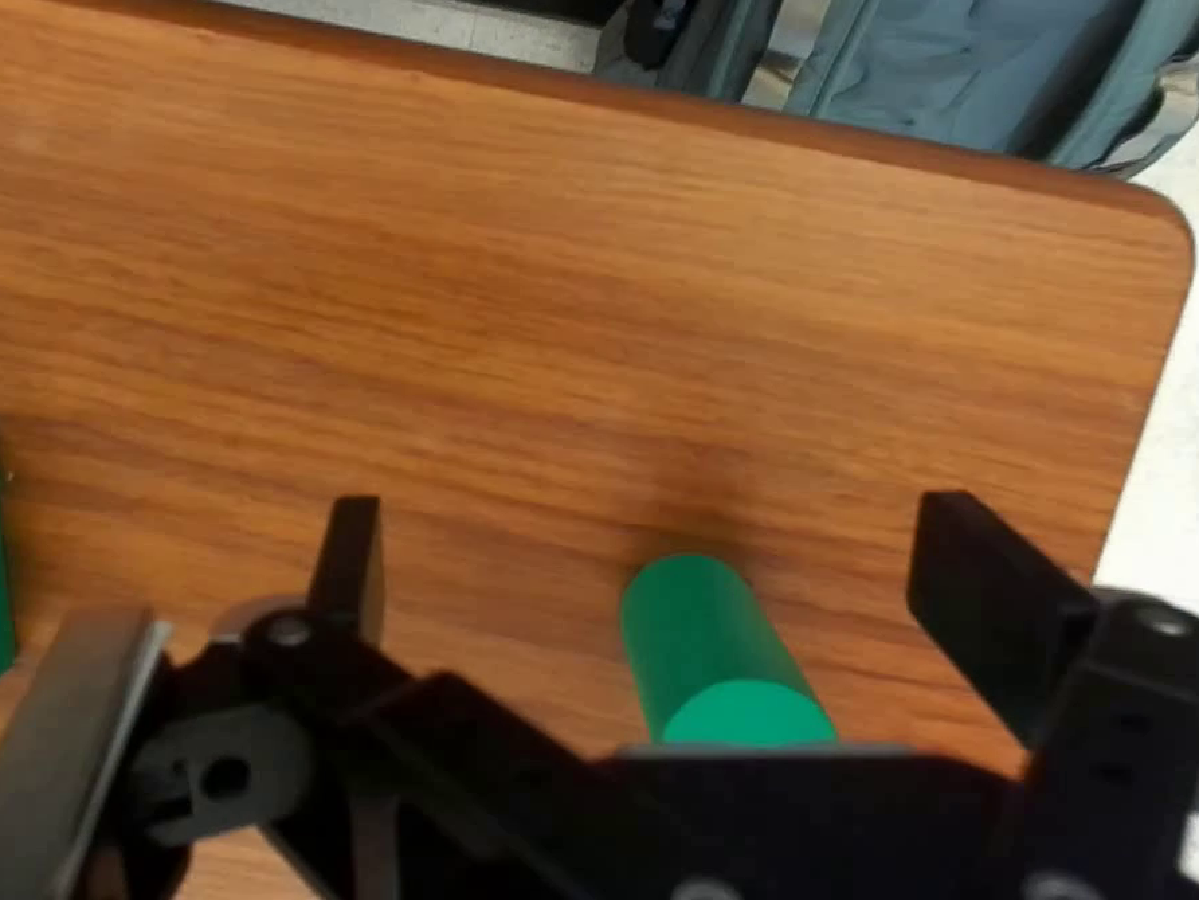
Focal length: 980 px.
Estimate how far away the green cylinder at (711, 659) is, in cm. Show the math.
Real size ≈ 2.9 cm
Edges: (635, 682), (779, 640)
Apparent size = sqrt((779 - 635)^2 + (682 - 640)^2) = 150 px
Distance from the camera = focal length * real size / apparent size = 980 * 2.9 / 150 = 18.9 cm
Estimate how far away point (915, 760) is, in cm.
9.6
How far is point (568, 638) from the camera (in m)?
0.225
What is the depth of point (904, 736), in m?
0.227
